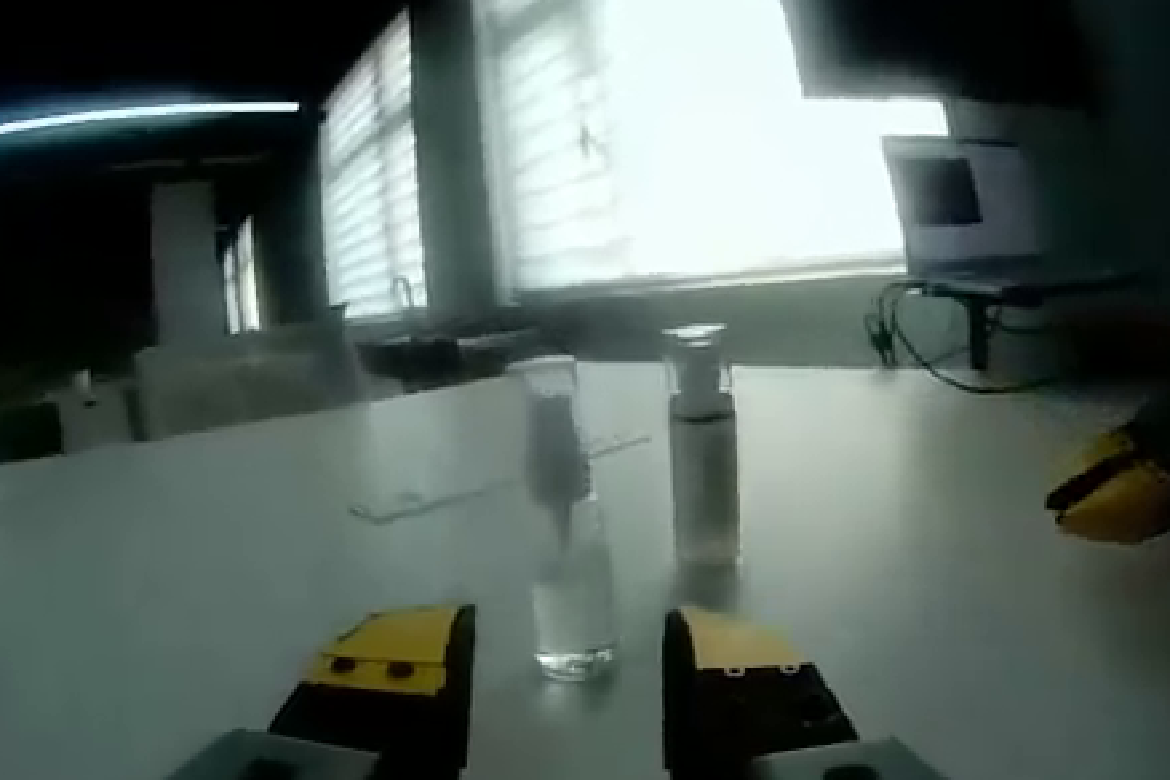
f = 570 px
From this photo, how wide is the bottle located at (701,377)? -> 30mm, roughly.
